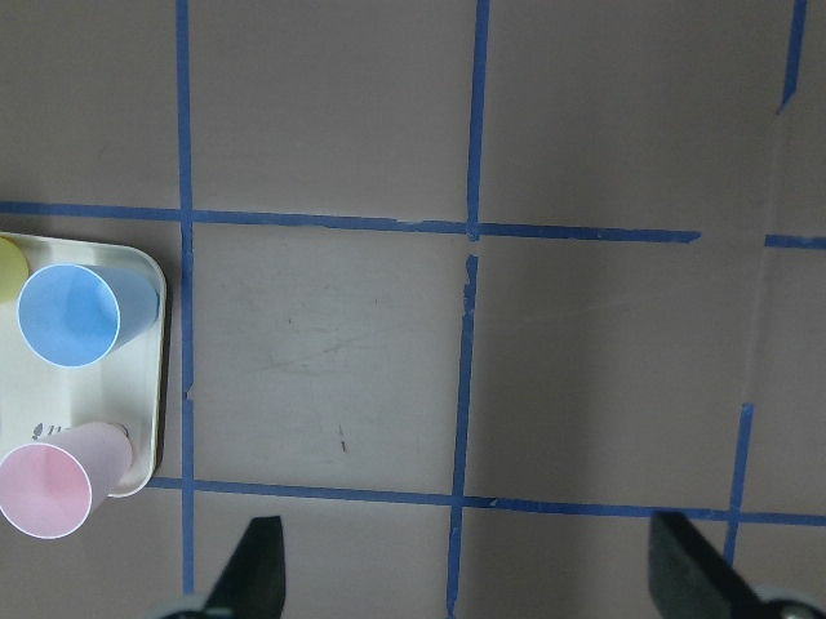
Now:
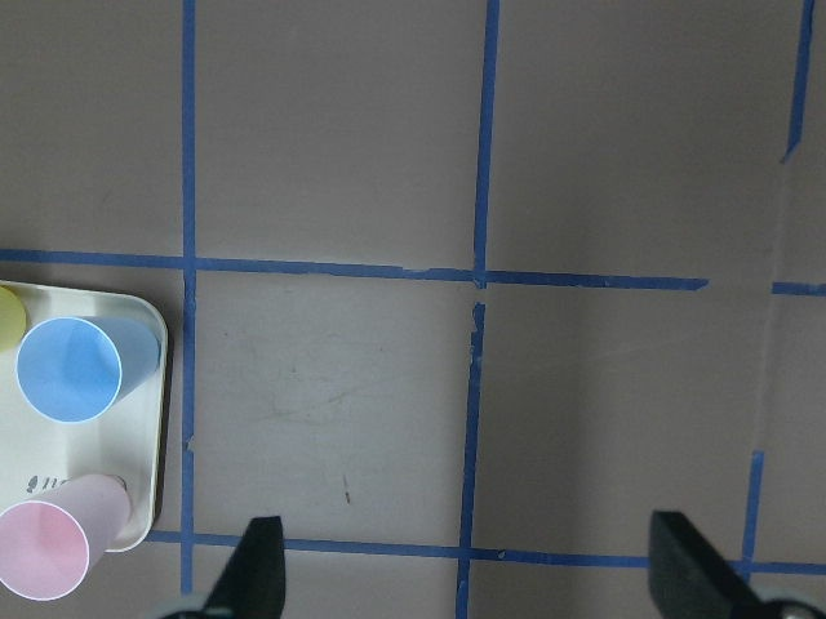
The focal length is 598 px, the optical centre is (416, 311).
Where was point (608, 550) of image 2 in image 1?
[598, 498]
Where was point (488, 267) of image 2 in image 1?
[481, 219]
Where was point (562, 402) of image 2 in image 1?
[553, 354]
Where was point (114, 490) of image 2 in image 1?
[116, 437]
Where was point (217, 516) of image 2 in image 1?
[217, 464]
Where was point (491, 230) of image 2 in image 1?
[484, 182]
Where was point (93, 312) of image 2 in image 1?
[93, 261]
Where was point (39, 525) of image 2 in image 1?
[43, 467]
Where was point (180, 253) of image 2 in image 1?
[177, 205]
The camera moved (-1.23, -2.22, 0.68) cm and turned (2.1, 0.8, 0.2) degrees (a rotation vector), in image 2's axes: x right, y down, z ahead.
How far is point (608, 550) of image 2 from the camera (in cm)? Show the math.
Same point in image 1: (598, 498)
Lens distortion: small
Without the rotation = (598, 498) rotated by (-2.1, -0.8, -0.2) degrees = (592, 521)
Disparity in y = 521 - 550 = -29 px
Pixels from centre = 521 - 311 = 210 px
Depth = (focal length * move down - pixels from centre * move ahead) / disparity = (598 * (-2.22) - 210 * 0.68) / (-29) = (-1327.56 - 142.8) / (-29) = -1470.36 / (-29) = 50.7 cm
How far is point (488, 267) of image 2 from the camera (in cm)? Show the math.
Same point in image 1: (481, 219)
Lens distortion: small
Without the rotation = (481, 219) rotated by (-2.1, -0.8, -0.2) degrees = (472, 241)
Disparity in y = 241 - 267 = -26 px
Pixels from centre = 241 - 311 = -70 px
Depth = (focal length * move down - pixels from centre * move ahead) / disparity = (598 * (-2.22) - (-70) * 0.68) / (-26) = (-1327.56 - (-47.6)) / (-26) = -1279.96 / (-26) = 49.2 cm
